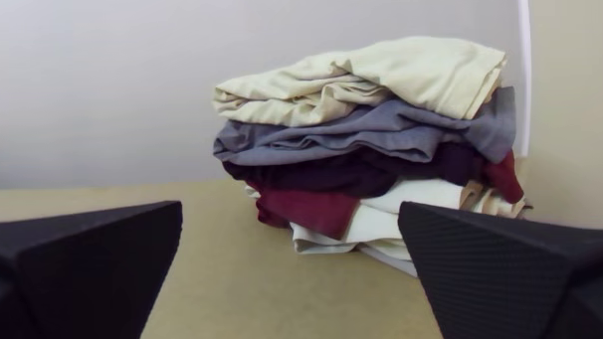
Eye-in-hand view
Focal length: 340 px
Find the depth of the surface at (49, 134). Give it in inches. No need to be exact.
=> The depth is 24 in.
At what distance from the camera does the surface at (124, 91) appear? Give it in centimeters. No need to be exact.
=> Roughly 58 cm.
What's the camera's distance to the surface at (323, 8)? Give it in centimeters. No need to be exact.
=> Maybe 56 cm.
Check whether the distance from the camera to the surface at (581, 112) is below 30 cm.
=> no
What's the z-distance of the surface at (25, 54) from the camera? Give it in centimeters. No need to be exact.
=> Depth: 53 cm.
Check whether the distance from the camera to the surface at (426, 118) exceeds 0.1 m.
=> yes
